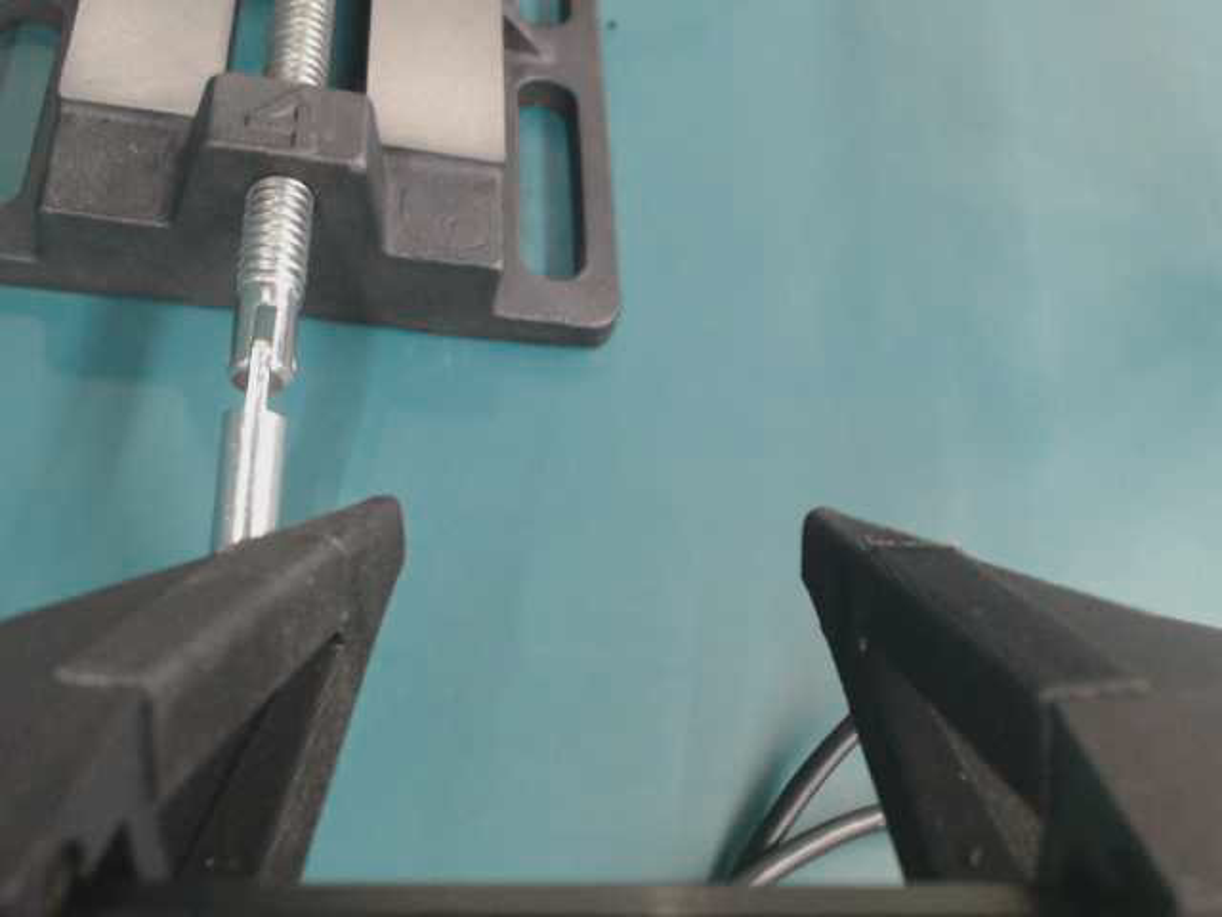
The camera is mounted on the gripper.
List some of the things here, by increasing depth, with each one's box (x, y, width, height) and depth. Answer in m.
- black cable: [733, 806, 153, 80]; 0.244 m
- black cable: [731, 716, 126, 159]; 0.249 m

